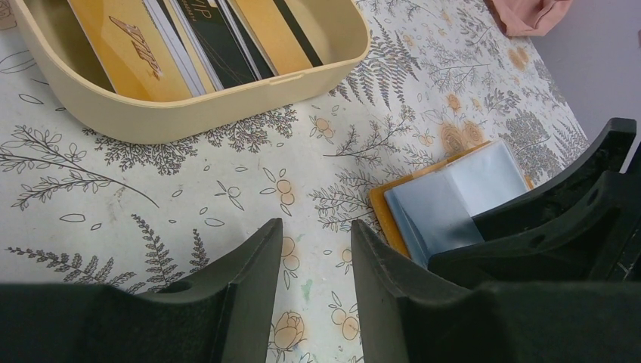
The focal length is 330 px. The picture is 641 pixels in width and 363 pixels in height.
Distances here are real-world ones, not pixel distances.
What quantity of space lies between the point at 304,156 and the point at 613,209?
15.7 centimetres

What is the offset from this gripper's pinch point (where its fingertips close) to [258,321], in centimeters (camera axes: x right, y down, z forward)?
(-1.6, 2.1, -5.4)

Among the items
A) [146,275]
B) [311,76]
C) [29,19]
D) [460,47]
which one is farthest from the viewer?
[460,47]

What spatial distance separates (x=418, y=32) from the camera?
0.36 metres

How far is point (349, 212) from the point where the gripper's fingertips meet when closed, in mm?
71

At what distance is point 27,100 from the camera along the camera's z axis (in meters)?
0.15

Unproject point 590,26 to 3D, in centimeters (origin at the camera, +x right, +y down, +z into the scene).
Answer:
(44.2, -26.0, 52.9)

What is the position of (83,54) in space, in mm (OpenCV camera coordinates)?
(-100, -55, 135)

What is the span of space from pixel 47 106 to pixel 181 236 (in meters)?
0.09

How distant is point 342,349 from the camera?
0.18 meters

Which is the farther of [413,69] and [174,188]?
[413,69]

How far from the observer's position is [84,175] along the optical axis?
5.78 inches

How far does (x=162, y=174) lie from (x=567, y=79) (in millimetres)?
669

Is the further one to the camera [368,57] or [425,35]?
[425,35]

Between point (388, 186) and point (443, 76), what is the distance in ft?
0.61

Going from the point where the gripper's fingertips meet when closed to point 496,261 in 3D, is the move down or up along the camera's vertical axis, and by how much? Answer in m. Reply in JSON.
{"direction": "down", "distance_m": 0.023}

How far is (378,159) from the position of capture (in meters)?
0.25

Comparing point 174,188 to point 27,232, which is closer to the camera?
point 27,232

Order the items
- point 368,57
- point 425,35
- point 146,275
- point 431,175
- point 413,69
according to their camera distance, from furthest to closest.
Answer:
point 425,35 > point 413,69 > point 368,57 > point 431,175 > point 146,275

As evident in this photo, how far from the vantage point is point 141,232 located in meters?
0.15

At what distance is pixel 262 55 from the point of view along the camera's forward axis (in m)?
0.21

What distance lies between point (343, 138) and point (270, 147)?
60 millimetres

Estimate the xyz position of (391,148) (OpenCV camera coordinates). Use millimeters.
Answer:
(56, -29, 263)

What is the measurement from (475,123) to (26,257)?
14.73 inches

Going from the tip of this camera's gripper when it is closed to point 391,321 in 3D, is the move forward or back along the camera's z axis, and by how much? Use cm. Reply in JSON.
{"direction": "back", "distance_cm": 8.1}

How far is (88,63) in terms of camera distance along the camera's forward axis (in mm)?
134

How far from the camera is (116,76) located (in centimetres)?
13.2
